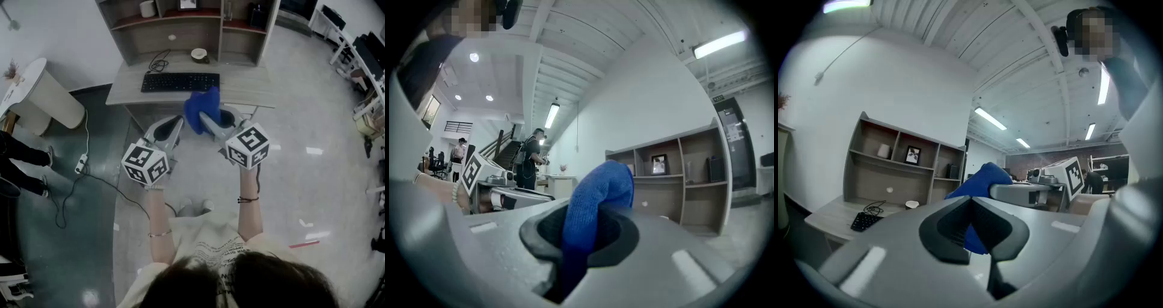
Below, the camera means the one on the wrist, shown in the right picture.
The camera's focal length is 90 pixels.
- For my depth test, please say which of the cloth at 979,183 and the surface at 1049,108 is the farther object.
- The surface at 1049,108
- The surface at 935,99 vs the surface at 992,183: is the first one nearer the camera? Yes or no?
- No
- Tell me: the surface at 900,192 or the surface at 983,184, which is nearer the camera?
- The surface at 983,184
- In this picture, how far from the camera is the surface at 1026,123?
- Around 268.7 cm
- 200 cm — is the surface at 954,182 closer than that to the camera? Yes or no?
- Yes
